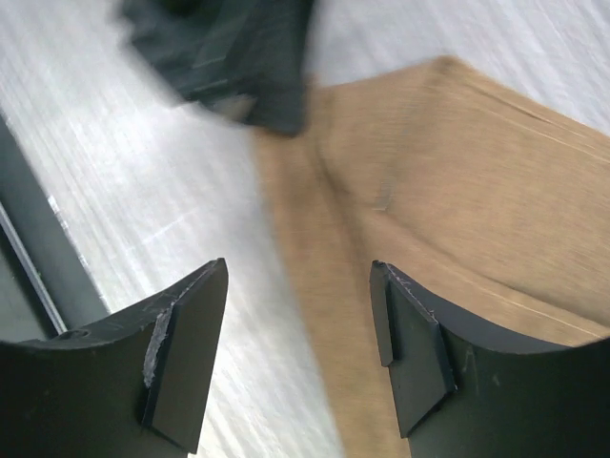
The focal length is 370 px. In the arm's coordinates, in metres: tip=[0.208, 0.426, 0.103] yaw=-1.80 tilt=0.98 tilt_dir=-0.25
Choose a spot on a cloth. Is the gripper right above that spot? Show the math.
Cloth: pixel (426, 169)
Spot straight below the gripper: (295, 271)
Gap right in the picture ≈ 0.084 m
Gap up in the picture ≈ 0.066 m
Picture right, in the arm's axes = (cos(yaw), sin(yaw)) = (cos(-1.80), sin(-1.80)) = (-0.227, -0.974)
Picture up, in the arm's axes = (-sin(yaw), cos(yaw)) = (0.974, -0.227)
Move = gap right × picture right + gap up × picture up = 0.084 × (-0.227, -0.974) + 0.066 × (0.974, -0.227) = (0.045, -0.097) m
Target = tip + move = (0.208, 0.426) + (0.045, -0.097) = (0.253, 0.329) m
Distance to move = √(0.045² + (-0.097)²) = 0.107 m
Lined up (within 0.02 m)? 0.107 ≥ 0.02, so no
